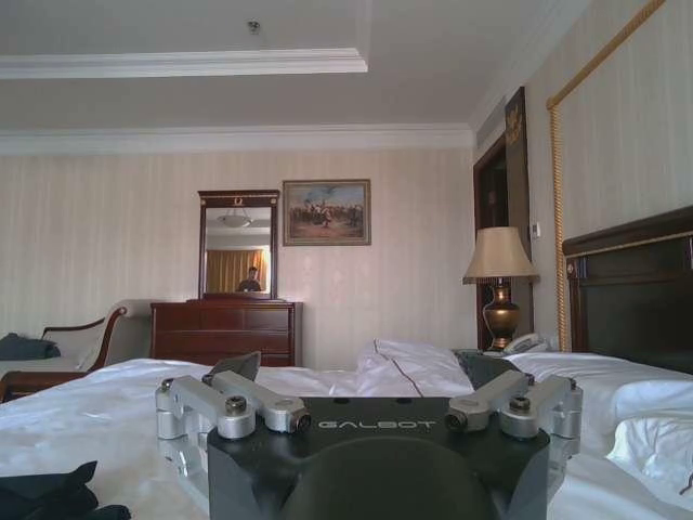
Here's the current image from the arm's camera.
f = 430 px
How much distance separates the camera from the bed at column 96, row 406 in cm?
roughly 110 cm

Which is closer: point column 73, row 297, point column 561, row 94?
point column 561, row 94

Let me know the depth of point column 227, row 23. Answer in cm.
roughly 251 cm

What's the front-to-back distance from the clothes at column 53, row 493 to point column 443, row 78, relative to the camera in cm?
roughly 239 cm

